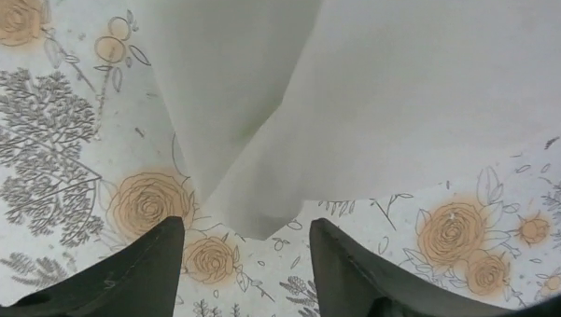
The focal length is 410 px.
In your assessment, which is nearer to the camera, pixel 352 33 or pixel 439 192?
pixel 352 33

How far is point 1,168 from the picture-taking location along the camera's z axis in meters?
0.175

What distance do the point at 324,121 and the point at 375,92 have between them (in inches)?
1.15

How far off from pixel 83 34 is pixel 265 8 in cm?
8.1

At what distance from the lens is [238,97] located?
0.193m

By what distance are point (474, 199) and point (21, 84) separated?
24.3 cm

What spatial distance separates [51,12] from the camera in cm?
16.7

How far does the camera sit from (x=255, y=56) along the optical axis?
190 millimetres

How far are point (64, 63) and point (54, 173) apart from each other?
5.1 cm

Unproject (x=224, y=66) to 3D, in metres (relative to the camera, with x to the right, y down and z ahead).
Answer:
(-0.026, -0.043, 0.188)

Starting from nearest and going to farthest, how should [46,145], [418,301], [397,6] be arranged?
1. [418,301]
2. [46,145]
3. [397,6]

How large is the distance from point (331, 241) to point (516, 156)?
17.5 centimetres

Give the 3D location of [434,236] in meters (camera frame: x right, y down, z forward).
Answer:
(0.089, 0.046, 0.240)

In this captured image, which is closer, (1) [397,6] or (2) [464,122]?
(1) [397,6]

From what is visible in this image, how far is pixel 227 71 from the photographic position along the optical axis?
18.9 cm

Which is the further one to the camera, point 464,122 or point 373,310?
point 464,122

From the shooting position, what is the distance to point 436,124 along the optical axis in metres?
0.220

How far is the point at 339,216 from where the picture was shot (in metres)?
0.222

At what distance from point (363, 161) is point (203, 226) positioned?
9.0 centimetres

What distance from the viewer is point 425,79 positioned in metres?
0.211

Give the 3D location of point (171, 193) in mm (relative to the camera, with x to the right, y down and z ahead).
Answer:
(-54, 17, 197)

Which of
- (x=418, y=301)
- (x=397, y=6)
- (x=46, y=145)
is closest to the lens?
(x=418, y=301)

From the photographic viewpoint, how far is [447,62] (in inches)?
8.33
